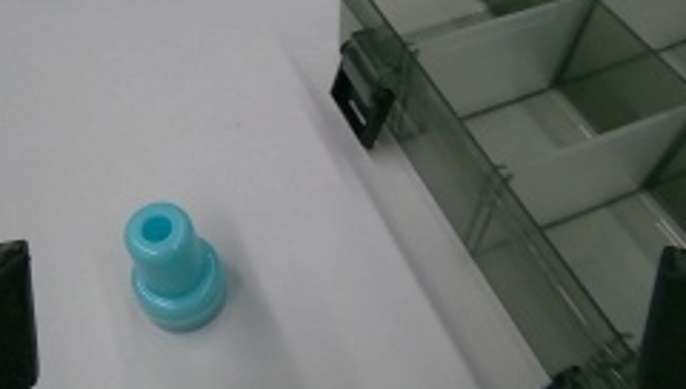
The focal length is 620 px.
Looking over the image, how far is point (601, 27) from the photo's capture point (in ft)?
0.663

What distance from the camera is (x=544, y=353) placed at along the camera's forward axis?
6.65 inches

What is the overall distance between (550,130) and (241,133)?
0.106 meters

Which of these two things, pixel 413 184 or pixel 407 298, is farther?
pixel 413 184

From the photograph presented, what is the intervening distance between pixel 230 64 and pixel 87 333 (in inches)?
4.56

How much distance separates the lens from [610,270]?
0.629 feet

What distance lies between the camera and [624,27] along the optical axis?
0.636 feet

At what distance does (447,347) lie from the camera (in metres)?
0.178

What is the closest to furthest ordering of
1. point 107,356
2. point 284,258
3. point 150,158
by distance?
point 107,356, point 284,258, point 150,158

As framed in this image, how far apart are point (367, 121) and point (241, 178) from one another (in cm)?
4.6

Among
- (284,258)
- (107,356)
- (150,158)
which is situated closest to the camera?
(107,356)

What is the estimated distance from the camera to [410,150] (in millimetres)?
207

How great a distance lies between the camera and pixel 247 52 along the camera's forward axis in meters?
0.243

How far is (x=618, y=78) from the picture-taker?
0.667 feet

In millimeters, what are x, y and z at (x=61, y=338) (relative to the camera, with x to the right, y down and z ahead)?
(-83, 43, 174)

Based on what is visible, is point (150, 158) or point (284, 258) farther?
point (150, 158)

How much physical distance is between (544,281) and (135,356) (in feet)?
0.368

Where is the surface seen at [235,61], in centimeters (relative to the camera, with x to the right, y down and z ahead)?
(-4.2, -5.2, 24.1)

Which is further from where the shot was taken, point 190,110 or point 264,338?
point 190,110

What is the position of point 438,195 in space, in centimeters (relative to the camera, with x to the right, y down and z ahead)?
(2.9, 0.1, 20.0)

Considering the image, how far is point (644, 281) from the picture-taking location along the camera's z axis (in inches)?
7.48

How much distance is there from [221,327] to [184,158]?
0.214 ft
